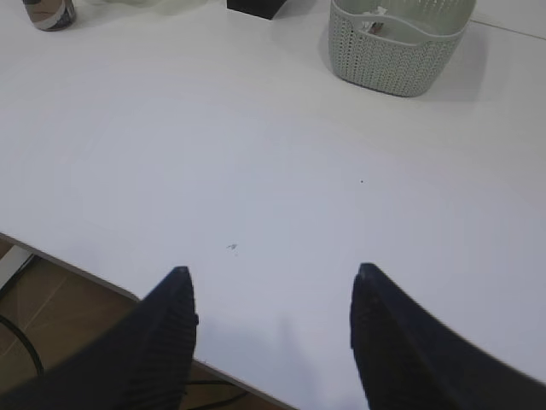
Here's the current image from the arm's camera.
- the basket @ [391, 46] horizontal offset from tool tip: 5.4 in to the right
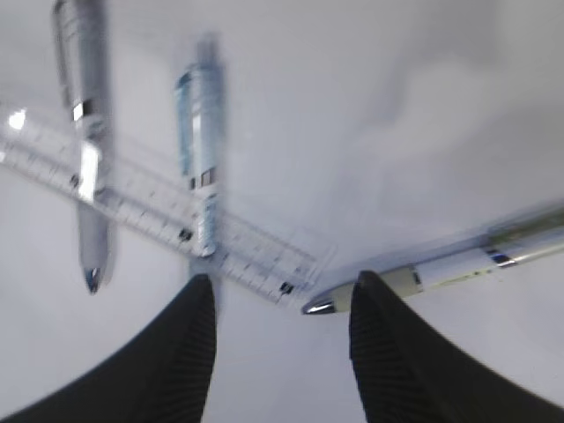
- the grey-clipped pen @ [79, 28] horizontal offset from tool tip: 2.9 in to the left
